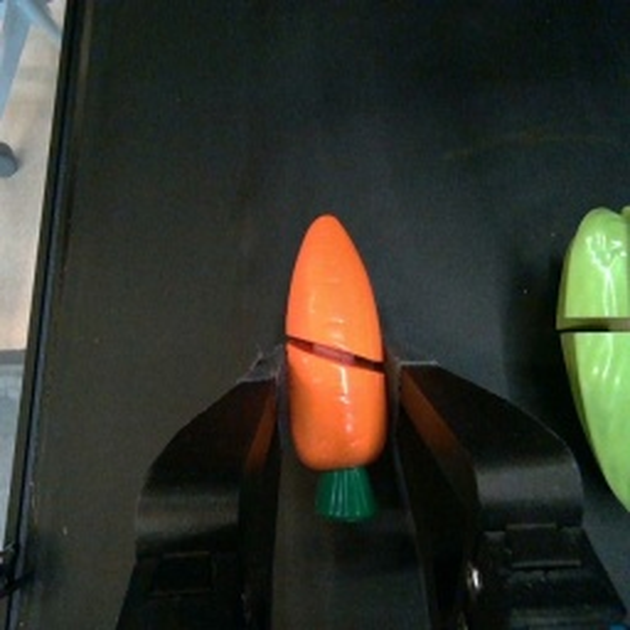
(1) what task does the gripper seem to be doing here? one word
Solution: Grasping
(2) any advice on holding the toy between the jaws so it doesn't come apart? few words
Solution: Grip gently, keep both halves together
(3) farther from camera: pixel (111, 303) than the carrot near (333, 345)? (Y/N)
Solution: Y
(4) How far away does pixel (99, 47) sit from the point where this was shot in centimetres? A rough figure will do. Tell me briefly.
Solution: I'd estimate 23 cm.
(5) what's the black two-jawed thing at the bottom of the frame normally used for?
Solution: It's a gripper, used for grasping and moving objects.
